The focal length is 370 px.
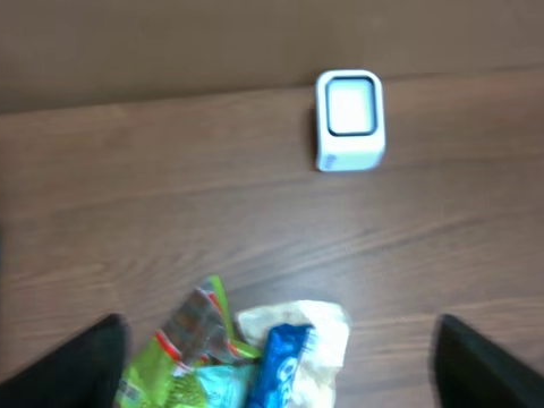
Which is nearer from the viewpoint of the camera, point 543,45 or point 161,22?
point 161,22

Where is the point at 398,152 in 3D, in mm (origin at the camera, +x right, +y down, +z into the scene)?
(195, -80, 568)

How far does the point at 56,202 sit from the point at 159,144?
165 mm

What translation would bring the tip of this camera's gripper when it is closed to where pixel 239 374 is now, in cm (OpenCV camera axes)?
(-3.5, 15.3, 30.6)

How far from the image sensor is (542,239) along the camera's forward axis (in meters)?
0.525

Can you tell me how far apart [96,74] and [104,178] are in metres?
0.157

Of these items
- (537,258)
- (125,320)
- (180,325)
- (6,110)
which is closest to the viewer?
(180,325)

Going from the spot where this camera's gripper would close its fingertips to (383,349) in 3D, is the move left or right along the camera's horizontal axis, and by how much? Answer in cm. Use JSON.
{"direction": "right", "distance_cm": 14.2}

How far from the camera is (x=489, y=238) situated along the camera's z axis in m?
0.522

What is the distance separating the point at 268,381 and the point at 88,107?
0.483 meters

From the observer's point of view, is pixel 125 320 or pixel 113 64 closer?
pixel 125 320

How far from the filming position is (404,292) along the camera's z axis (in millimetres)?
490

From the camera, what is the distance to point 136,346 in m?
0.454

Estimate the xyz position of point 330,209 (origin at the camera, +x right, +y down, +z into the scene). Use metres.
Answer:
(0.084, 0.007, 0.530)

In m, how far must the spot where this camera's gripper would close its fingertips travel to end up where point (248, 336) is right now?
0.340

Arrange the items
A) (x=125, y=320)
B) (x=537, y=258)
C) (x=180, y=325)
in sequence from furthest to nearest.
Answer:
1. (x=537, y=258)
2. (x=125, y=320)
3. (x=180, y=325)

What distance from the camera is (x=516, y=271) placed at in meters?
0.507

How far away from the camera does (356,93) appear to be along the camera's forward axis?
0.503 m

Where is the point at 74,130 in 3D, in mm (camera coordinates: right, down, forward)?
(-301, -111, 560)

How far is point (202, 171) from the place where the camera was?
0.543 meters

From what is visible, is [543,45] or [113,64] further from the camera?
[543,45]

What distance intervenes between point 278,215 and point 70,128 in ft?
1.131

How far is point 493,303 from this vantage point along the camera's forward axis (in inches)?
19.29

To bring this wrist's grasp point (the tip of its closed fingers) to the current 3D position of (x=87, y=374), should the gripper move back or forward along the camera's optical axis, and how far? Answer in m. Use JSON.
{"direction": "back", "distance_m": 0.022}

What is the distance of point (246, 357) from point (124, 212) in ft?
0.879

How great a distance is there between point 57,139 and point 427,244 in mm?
566

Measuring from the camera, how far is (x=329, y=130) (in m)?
0.499
